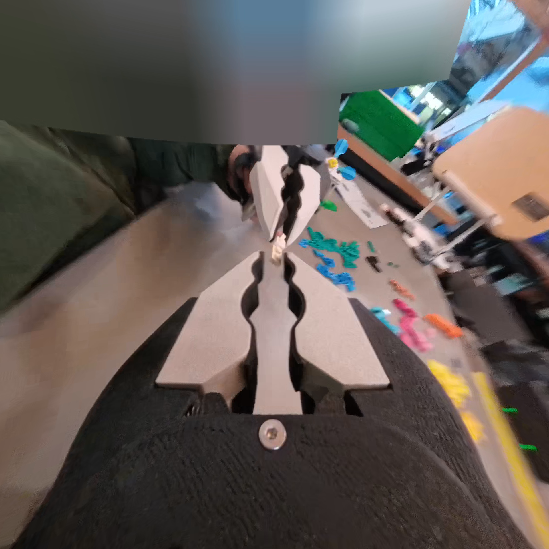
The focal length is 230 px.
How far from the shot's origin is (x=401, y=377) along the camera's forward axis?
65 millimetres

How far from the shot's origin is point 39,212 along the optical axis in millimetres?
141

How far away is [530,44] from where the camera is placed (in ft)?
14.378

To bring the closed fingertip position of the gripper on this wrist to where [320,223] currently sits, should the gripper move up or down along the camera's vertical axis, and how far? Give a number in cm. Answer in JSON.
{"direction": "up", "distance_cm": 9.0}

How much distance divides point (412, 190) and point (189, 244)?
33.63 inches

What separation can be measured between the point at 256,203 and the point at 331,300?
110 millimetres

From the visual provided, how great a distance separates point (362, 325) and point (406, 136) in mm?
972

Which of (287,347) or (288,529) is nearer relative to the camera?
(288,529)

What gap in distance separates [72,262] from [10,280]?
0.248 feet

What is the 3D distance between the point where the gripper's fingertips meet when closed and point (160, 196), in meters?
0.248

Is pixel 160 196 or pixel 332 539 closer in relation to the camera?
pixel 332 539

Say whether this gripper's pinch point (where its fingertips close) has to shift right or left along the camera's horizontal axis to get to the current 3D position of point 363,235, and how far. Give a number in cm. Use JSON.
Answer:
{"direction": "right", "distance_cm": 20.7}

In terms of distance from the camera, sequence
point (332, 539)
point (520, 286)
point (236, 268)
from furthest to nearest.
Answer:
point (520, 286), point (236, 268), point (332, 539)

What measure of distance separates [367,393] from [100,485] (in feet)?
0.200

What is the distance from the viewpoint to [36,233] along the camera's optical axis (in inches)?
5.57

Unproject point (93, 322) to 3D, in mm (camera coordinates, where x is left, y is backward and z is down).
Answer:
(144, -183, 38)

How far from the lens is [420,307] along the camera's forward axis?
0.466 m

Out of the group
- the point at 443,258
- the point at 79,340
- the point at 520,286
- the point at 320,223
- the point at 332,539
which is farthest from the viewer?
the point at 520,286

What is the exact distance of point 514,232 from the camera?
0.539 metres

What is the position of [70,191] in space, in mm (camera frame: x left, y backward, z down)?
(142, -160, -58)

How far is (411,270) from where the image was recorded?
0.555m

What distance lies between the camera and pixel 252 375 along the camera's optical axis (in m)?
0.216

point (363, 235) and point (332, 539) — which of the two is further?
point (363, 235)

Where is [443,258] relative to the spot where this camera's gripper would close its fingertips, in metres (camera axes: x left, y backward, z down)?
(-0.517, -0.551, -0.034)

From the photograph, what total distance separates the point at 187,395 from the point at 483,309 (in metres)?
0.746

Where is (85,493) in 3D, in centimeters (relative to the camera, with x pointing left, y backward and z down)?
(3.5, -4.3, 4.1)

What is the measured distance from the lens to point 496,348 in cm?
46.0
